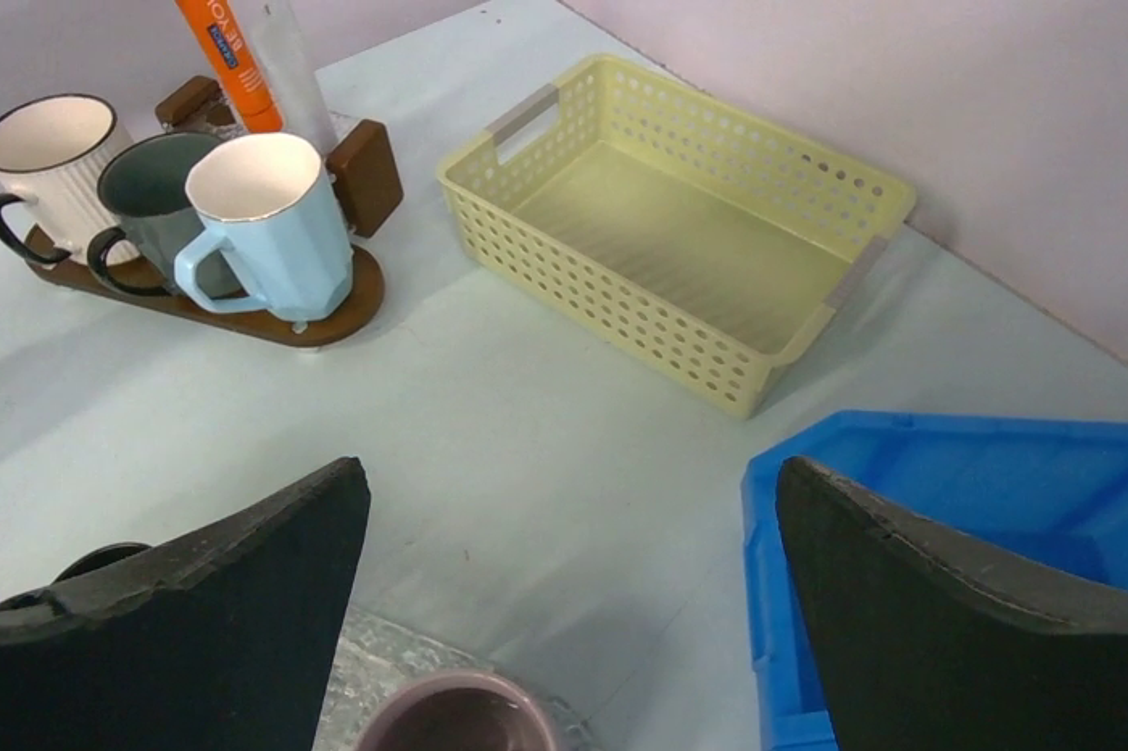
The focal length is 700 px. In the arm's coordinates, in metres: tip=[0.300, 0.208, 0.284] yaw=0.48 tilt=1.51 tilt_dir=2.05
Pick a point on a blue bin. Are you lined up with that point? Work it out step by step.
Blue bin: pixel (1114, 500)
Spot straight below the gripper: (589, 719)
Gap right in the image ~ 0.303 m
Gap up in the image ~ 0.105 m
Image right, in the arm's axes = (cos(yaw), sin(yaw)) = (cos(0.48), sin(0.48)) = (0.887, 0.462)
Image up, in the arm's axes = (-sin(yaw), cos(yaw)) = (-0.462, 0.887)
Move = gap right * image right + gap up * image up = 0.303 * (0.887, 0.462) + 0.105 * (-0.462, 0.887) = (0.220, 0.233) m
New position = tip + move = (0.300, 0.208) + (0.220, 0.233) = (0.520, 0.441) m
Distance to move = sqrt(0.220**2 + 0.233**2) = 0.320 m
Lined up (within 0.02 m)? 0.320 >= 0.02, so no
